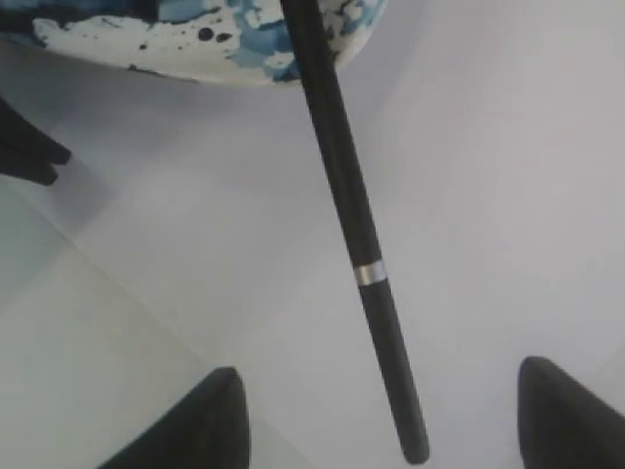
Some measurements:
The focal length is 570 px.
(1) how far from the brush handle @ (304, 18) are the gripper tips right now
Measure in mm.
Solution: 115 mm
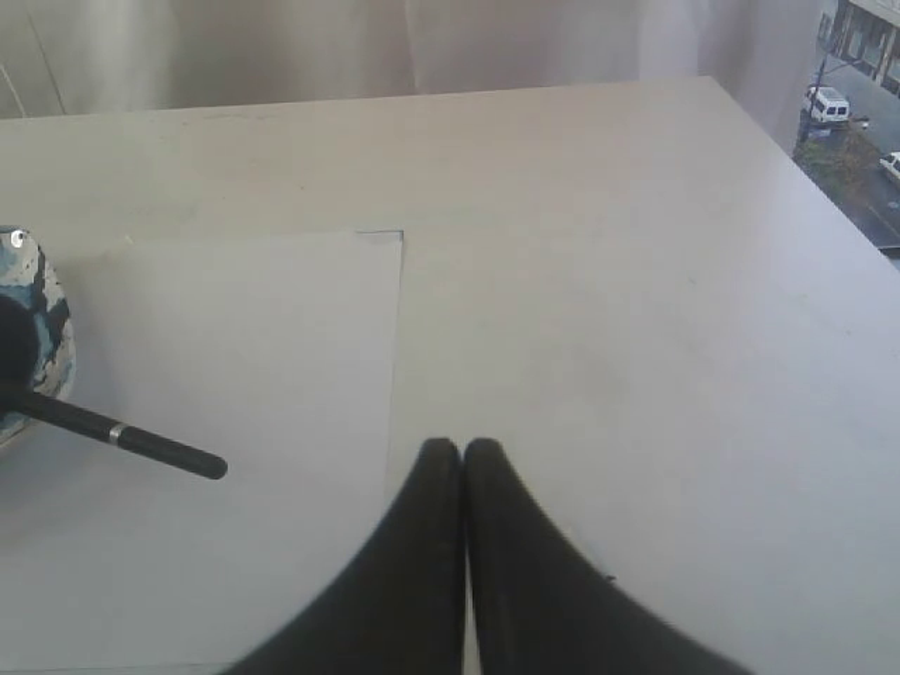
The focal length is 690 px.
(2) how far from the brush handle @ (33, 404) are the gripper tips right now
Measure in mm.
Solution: 265 mm
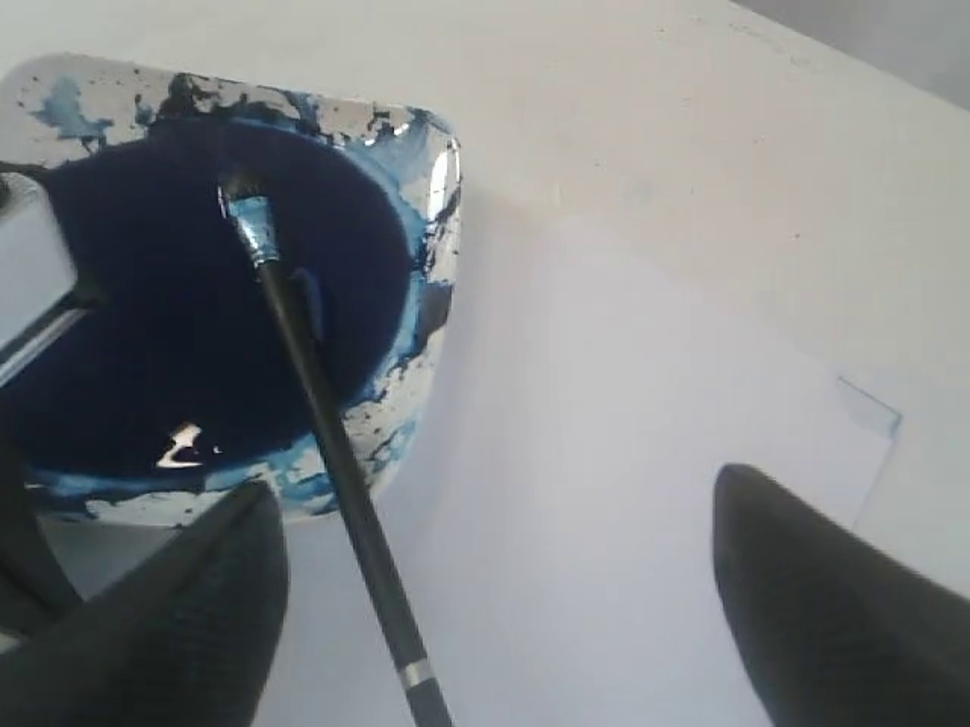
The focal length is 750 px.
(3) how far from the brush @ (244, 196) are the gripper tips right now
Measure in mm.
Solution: 284 mm
